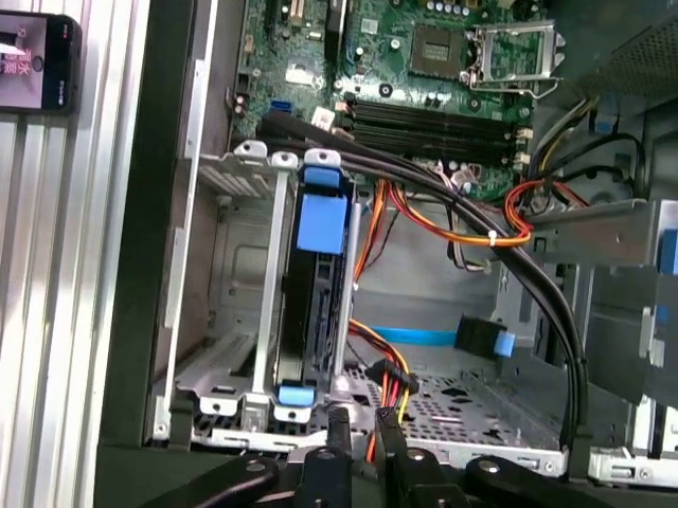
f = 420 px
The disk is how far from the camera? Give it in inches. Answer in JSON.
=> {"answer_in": 7.9}
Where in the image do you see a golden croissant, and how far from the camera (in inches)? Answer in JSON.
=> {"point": null, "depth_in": null}
